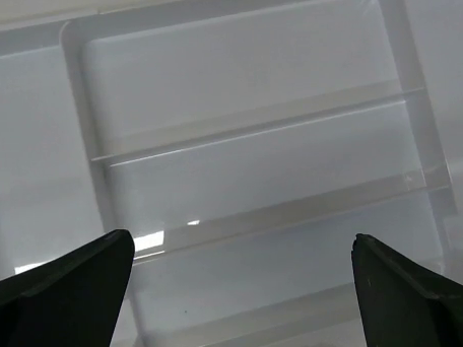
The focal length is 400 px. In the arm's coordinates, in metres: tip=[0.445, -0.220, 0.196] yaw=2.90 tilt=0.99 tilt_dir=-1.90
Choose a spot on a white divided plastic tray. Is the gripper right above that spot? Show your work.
White divided plastic tray: pixel (255, 127)
Going straight down, the gripper lands at: (219, 238)
Gap right in the image ≈ 0.027 m
Gap up in the image ≈ 0.090 m
Image right, in the arm's axes = (cos(yaw), sin(yaw)) = (cos(2.90), sin(2.90)) = (-0.971, 0.239)
Image up, in the arm's axes = (-sin(yaw), cos(yaw)) = (-0.239, -0.971)
Move = gap right · image right + gap up · image up = 0.027 · (-0.971, 0.239) + 0.090 · (-0.239, -0.971) = (-0.048, -0.081) m
New position = tip + move = (0.445, -0.220) + (-0.048, -0.081) = (0.397, -0.301) m
Distance to move = √((-0.048)² + (-0.081)²) = 0.094 m
Lined up (within 0.02 m)? 0.094 ≥ 0.02, so no
